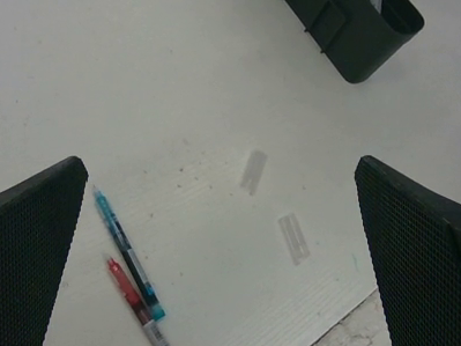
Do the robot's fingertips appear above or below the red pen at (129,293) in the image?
Above
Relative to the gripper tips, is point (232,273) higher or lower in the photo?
Lower
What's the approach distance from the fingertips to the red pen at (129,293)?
About 50 millimeters
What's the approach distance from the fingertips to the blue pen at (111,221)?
About 102 millimeters
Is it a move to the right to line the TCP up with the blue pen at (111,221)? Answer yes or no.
No
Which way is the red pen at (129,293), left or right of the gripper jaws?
Left
